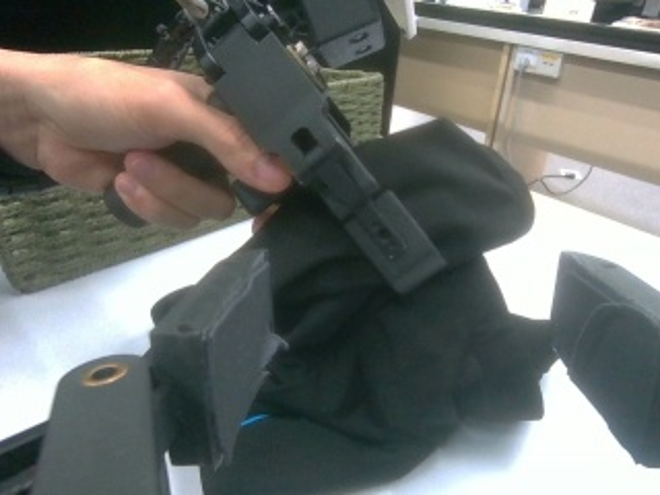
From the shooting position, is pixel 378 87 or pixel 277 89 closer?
pixel 277 89

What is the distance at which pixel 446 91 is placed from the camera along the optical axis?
2.112 metres

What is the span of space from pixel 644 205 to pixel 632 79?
3.211 ft

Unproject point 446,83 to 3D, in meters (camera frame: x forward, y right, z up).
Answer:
(2.095, 0.558, 0.784)

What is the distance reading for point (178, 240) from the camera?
425mm

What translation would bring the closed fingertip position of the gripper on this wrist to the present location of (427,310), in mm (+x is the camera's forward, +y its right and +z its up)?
(121, 33, -27)

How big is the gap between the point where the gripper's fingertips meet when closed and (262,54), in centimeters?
10.4

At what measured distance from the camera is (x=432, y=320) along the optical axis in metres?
0.230

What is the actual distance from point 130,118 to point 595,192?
8.621 ft

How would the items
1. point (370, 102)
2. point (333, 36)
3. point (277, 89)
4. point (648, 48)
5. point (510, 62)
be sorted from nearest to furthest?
point (277, 89) → point (333, 36) → point (370, 102) → point (648, 48) → point (510, 62)

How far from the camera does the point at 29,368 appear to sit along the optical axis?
0.301 meters

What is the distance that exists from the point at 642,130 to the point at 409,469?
5.808 ft

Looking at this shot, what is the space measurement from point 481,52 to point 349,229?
2007 mm

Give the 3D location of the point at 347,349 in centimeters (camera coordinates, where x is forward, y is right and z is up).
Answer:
(23.7, 1.0, -5.4)

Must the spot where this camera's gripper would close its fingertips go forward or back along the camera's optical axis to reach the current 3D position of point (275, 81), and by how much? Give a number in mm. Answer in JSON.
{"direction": "forward", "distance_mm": 55}

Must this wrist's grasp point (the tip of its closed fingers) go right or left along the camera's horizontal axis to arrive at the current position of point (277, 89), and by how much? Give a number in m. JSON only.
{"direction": "left", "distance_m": 0.038}

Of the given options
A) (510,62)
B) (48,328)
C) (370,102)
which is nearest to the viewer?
(48,328)

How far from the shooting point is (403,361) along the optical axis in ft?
0.748

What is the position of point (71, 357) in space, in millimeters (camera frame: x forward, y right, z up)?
(309, -169, -72)

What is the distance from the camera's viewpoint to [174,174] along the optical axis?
218 mm

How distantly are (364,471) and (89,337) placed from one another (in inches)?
8.45

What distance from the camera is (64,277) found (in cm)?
37.0

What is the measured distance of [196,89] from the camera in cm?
19.7

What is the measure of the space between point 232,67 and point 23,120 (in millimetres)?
116

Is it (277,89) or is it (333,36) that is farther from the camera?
(333,36)

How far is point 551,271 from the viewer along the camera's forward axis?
394 millimetres

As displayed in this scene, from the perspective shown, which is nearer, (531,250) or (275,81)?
(275,81)
